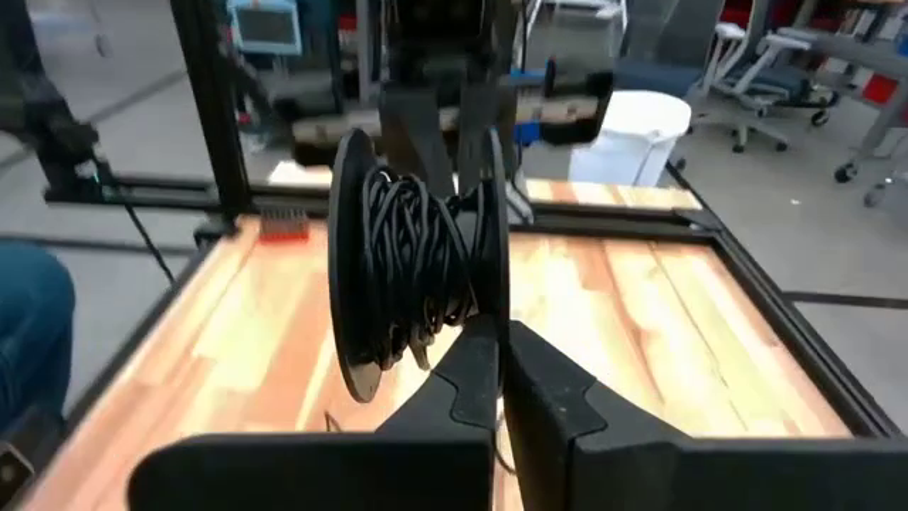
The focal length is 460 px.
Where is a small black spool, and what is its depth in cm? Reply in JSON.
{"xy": [361, 324], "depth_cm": 11.5}
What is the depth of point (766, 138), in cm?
331.2
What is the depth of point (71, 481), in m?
0.360
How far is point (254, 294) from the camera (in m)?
0.549
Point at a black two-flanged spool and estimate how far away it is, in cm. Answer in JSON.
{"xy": [464, 263], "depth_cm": 11.3}
